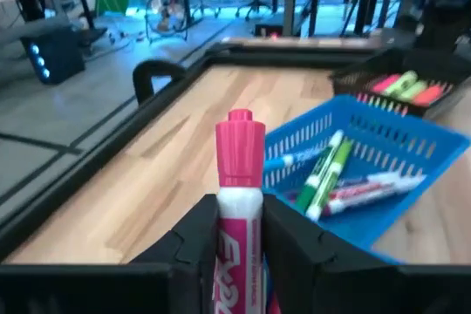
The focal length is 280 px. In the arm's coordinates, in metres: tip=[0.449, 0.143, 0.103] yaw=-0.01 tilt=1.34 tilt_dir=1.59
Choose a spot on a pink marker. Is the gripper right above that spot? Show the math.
Pink marker: at (238, 178)
Going straight down, the gripper lands at: (240, 208)
Error right in the image ≈ 0.001 m
Error up in the image ≈ -0.007 m (as if seen from straight overhead; perspective puts the point's pixel above the landing spot)
Image right, in the arm's axes = (cos(yaw), sin(yaw)) = (cos(-0.01), sin(-0.01)) = (1.000, -0.010)
Image up, in the arm's axes = (-sin(yaw), cos(yaw)) = (0.010, 1.000)
Move = error right * image right + error up * image up = 0.001 * (1.000, -0.010) + (-0.007) * (0.010, 1.000) = (0.001, -0.007) m
Target = tip + move = (0.449, 0.143) + (0.001, -0.007) = (0.450, 0.136) m
Length of the move = sqrt(0.001^2 + (-0.007)^2) = 0.007 m
Lined up (within 0.02 m)? 0.007 < 0.02, so yes
